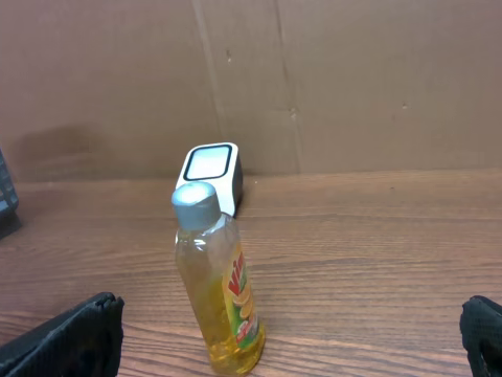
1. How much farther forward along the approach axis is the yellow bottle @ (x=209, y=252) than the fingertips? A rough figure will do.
13 centimeters
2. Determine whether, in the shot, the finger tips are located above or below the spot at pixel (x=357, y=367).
above
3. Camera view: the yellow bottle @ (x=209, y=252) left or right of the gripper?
left
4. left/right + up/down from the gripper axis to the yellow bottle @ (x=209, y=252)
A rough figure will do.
left by 6 centimeters / down by 7 centimeters
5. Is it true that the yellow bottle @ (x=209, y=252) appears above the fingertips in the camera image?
yes
